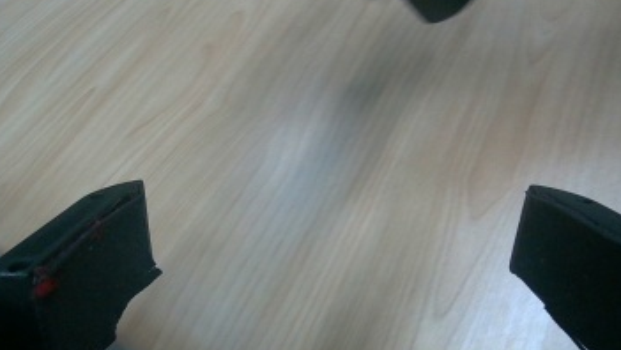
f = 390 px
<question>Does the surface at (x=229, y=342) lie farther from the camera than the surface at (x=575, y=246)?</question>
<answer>Yes</answer>
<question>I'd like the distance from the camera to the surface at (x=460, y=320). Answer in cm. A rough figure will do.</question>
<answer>19 cm or so.</answer>
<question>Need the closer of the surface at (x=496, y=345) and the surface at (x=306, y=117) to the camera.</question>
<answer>Pretty sure it's the surface at (x=496, y=345).</answer>
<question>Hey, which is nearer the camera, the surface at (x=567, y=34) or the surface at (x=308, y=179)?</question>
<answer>The surface at (x=308, y=179) is closer to the camera.</answer>
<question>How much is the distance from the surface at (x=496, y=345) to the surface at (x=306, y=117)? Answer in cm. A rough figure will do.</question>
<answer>It comes to 17 cm.</answer>
